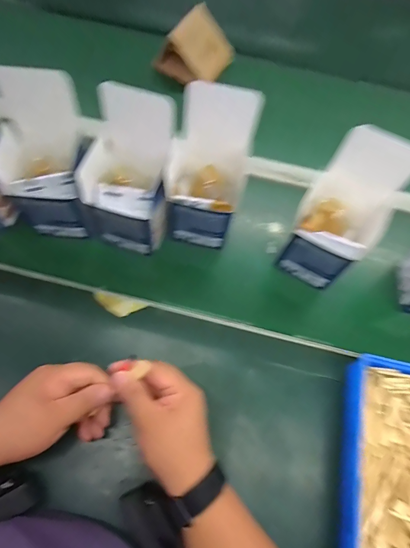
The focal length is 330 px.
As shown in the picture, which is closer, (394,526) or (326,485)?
(394,526)

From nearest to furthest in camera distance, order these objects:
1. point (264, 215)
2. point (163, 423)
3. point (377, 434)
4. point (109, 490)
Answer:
point (163, 423), point (109, 490), point (377, 434), point (264, 215)

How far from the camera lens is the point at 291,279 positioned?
50.1 cm

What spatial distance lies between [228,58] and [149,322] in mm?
532

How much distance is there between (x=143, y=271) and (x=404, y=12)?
76.1cm

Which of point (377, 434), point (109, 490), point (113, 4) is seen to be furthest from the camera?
point (113, 4)

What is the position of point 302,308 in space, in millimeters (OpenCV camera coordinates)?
(148, 54, 502)

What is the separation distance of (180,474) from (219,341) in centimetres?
16.8

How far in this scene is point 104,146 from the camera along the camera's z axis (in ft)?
1.301

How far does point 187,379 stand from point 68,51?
1278 mm

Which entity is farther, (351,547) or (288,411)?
(288,411)

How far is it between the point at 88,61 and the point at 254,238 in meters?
1.128

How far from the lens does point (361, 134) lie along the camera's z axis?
36.2 centimetres

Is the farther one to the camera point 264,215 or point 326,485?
point 264,215

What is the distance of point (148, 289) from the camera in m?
0.503

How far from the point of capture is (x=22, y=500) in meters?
0.293

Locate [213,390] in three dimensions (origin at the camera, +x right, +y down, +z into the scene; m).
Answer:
(0.010, 0.145, 0.397)

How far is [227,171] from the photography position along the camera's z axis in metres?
0.423

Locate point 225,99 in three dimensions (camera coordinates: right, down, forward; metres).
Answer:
(0.022, -0.190, 0.374)

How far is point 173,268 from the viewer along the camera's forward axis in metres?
0.500

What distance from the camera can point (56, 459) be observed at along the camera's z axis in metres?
0.335

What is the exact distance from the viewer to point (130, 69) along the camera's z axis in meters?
1.311

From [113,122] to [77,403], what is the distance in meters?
0.310
